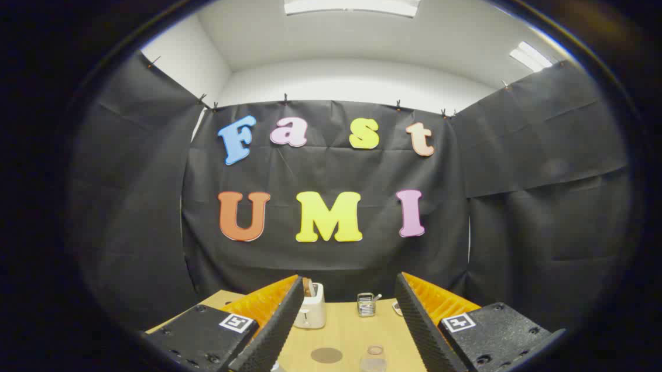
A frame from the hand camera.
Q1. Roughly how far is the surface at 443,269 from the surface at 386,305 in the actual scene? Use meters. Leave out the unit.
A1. 0.488

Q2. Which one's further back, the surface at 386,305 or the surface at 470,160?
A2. surface at 470,160

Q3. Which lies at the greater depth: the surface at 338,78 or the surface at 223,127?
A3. surface at 338,78

